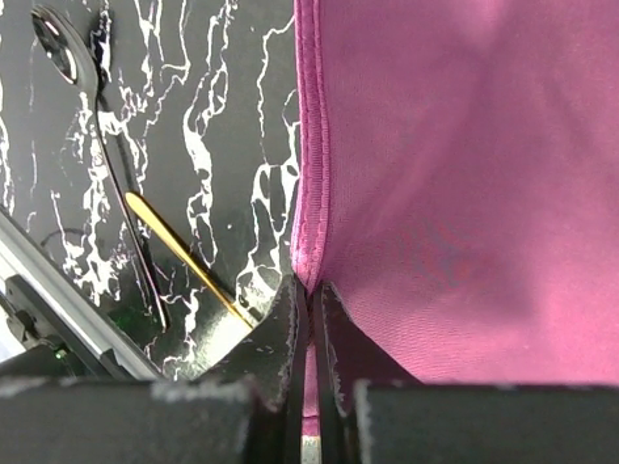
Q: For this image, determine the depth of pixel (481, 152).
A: 17.1 cm
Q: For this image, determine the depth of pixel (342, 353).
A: 9.1 cm
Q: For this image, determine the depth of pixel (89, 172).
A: 34.6 cm
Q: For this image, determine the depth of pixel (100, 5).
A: 28.8 cm
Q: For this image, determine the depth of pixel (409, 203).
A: 16.8 cm
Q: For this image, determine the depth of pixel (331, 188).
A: 13.9 cm
